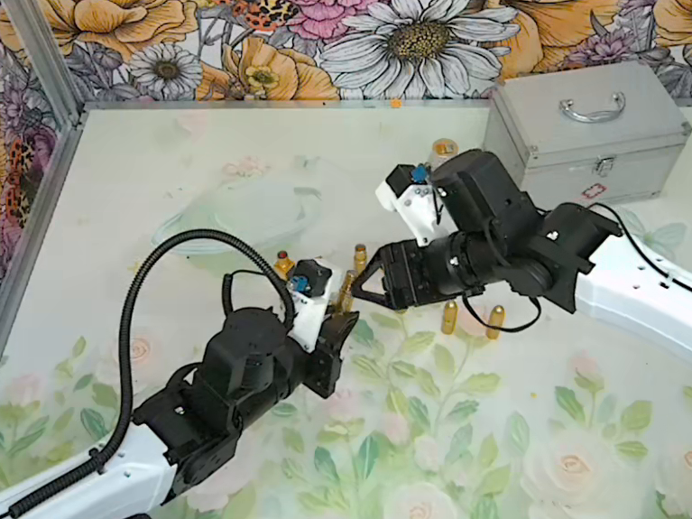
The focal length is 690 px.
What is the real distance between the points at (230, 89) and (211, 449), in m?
0.770
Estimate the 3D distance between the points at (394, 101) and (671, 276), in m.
0.808
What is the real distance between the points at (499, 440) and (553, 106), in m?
0.474
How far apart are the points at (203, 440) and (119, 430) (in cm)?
7.2
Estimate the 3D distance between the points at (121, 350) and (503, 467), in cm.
49.2
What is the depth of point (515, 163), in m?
1.005
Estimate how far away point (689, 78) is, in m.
1.251
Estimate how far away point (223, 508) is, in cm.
81.6
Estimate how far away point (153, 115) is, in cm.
125.0
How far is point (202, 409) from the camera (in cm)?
64.8
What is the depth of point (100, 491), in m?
0.527
